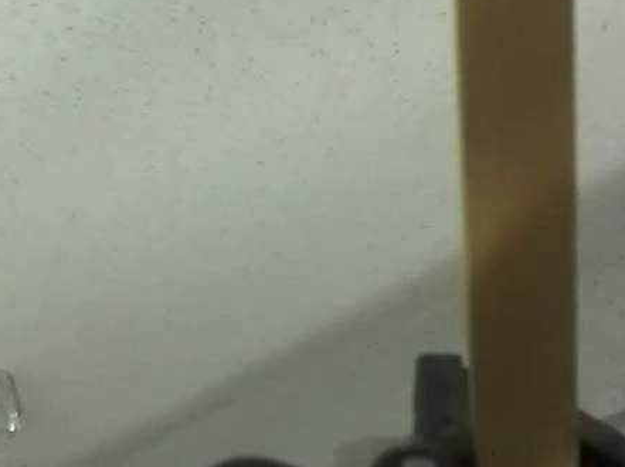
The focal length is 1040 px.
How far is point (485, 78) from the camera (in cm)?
11.2
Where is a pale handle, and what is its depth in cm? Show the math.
Pixel: (517, 61)
Endpoints: (462, 216), (575, 215)
Apparent span = √((575 - 462)² + (216 - 215)²) = 113 px
Real span ≈ 1.2 cm
Depth = focal length · real span / apparent span = 1040 · 1.2 / 113 = 11.0 cm
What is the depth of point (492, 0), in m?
0.11
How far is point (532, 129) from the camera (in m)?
0.11
